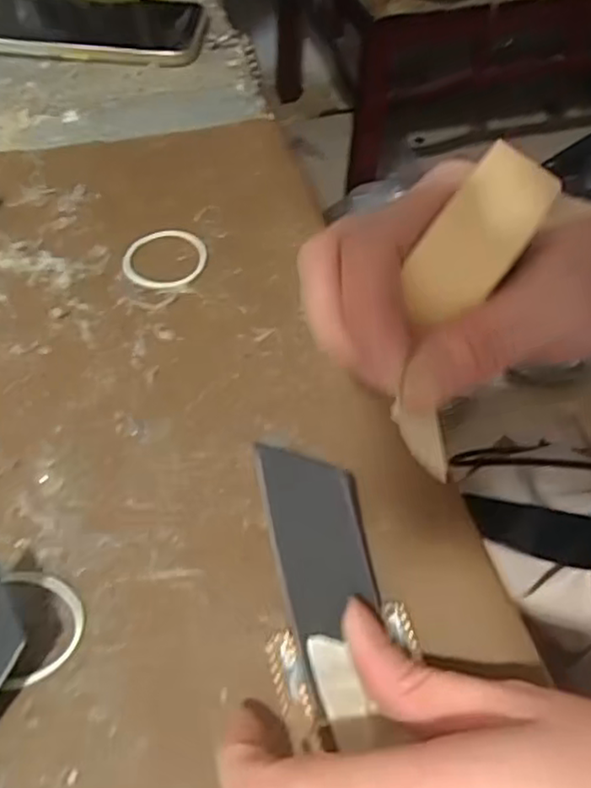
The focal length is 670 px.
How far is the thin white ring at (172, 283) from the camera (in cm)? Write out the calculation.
Opposite edges: (122, 259), (207, 259)
Physical size ≈ 4.3 cm
Size in the image = 207 - 122 = 85 px
Depth = focal length × physical size / size in the image = 670 × 4.3 / 85 = 33.9 cm
